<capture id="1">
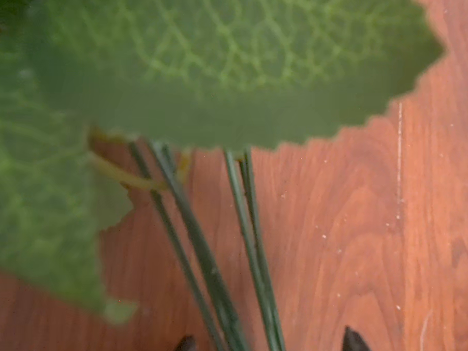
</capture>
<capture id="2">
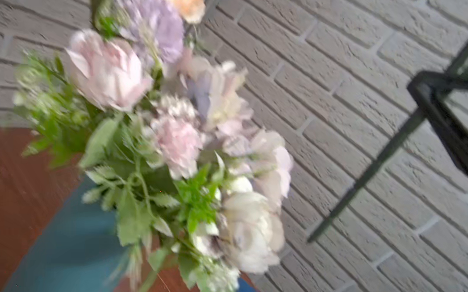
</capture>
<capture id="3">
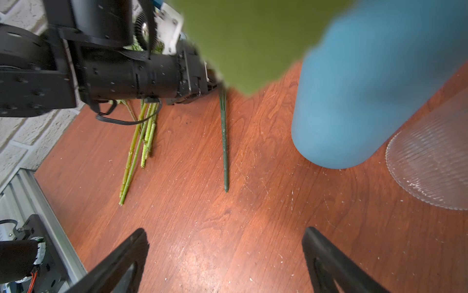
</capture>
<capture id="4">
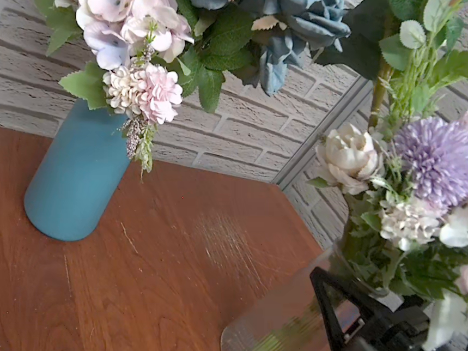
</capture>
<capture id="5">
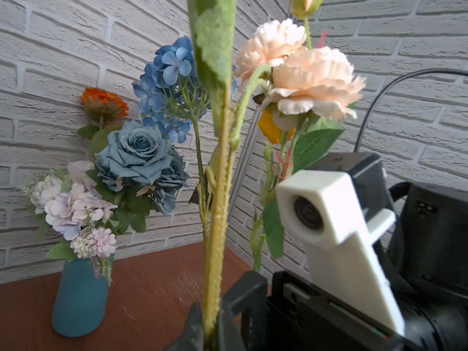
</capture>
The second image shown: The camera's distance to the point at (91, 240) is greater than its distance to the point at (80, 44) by 5.7 cm.
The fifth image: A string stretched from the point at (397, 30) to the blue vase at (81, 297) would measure 96.4 cm.
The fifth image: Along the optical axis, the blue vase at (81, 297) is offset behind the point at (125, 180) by 7.6 cm.
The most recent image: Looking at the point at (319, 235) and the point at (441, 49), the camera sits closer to the point at (319, 235).
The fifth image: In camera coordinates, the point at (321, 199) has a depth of 10.5 cm.
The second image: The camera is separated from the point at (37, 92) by 14.4 cm.
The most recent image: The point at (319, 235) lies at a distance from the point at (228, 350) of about 6.7 cm.
